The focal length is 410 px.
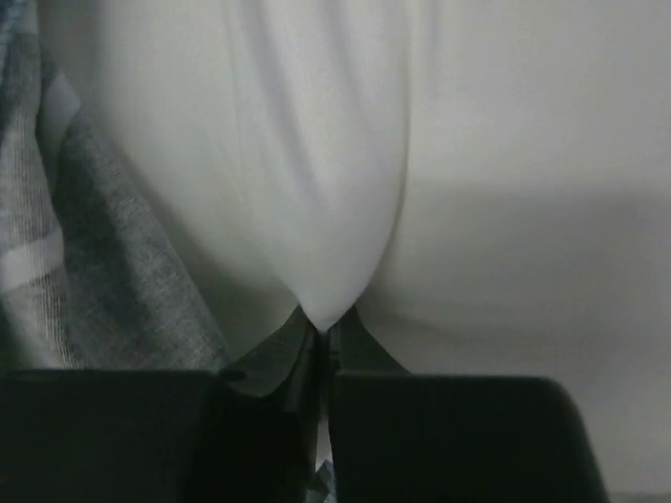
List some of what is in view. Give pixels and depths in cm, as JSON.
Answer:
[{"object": "white pillow", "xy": [472, 157], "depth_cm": 12.1}]

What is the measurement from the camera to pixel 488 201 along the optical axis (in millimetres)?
125

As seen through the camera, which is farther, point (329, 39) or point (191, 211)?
point (191, 211)

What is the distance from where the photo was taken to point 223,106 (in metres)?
0.123

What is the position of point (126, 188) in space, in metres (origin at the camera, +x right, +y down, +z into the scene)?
(-0.071, -0.020, 0.133)

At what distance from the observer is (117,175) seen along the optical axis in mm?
133

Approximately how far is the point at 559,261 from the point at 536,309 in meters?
0.018

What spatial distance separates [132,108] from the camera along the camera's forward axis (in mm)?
127

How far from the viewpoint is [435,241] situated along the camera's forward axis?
0.130 meters

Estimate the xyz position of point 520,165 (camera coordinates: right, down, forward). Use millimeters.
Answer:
(53, -25, 122)

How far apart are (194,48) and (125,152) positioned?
0.133 feet

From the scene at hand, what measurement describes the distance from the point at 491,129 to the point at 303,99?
5.5 centimetres

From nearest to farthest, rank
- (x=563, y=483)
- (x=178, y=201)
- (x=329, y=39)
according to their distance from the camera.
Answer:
(x=563, y=483)
(x=329, y=39)
(x=178, y=201)

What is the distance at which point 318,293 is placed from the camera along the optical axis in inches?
5.10

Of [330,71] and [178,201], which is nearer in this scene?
[330,71]

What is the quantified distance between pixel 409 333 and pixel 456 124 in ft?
0.232

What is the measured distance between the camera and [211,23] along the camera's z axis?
0.116 meters

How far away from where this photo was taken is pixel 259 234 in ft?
0.436
